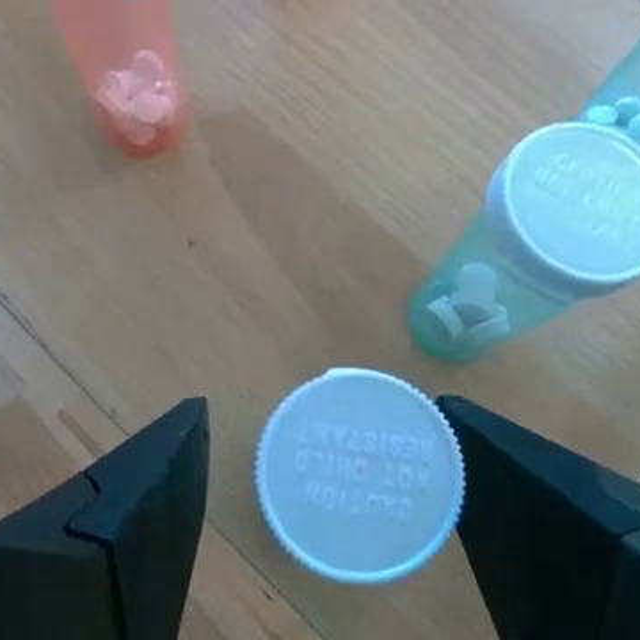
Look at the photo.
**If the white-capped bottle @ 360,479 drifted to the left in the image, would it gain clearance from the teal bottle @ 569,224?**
yes

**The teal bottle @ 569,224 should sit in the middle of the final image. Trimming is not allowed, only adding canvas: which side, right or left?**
right

